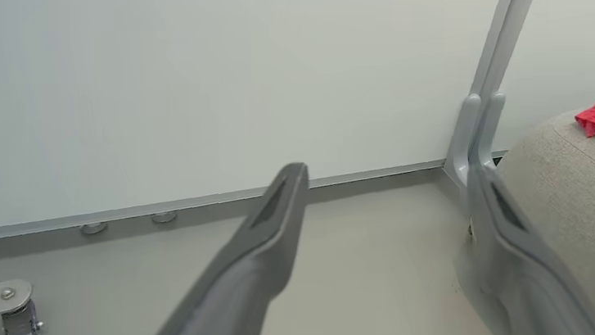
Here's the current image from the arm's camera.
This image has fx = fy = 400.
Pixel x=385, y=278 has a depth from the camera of 23.7 inches.
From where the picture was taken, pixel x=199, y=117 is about 23.9 inches away.
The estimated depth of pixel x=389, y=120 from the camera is 28.1 inches.
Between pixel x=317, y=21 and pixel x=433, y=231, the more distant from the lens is pixel x=433, y=231.
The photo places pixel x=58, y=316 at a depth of 19.7 inches.
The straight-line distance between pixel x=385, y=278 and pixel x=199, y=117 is 14.2 inches.
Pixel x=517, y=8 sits 25.5 inches from the camera.
